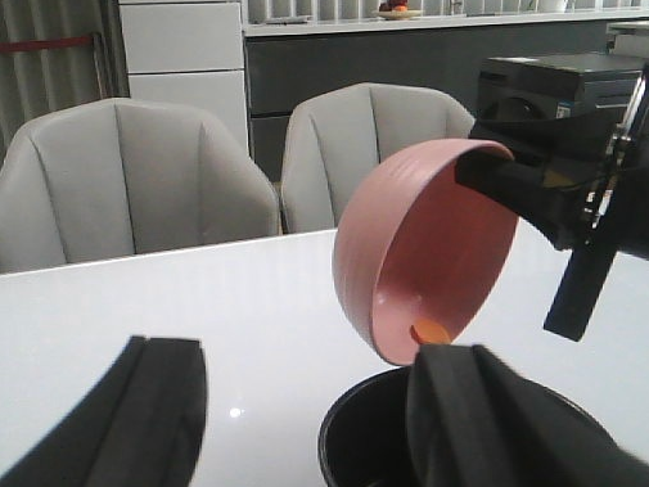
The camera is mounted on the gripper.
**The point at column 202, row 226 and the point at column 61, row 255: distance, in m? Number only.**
0.245

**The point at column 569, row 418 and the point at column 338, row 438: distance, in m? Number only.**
0.341

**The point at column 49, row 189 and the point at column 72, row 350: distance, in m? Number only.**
0.500

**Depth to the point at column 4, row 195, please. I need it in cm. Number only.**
98.8

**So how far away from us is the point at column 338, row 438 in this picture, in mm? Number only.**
412

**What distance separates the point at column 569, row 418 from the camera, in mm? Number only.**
88

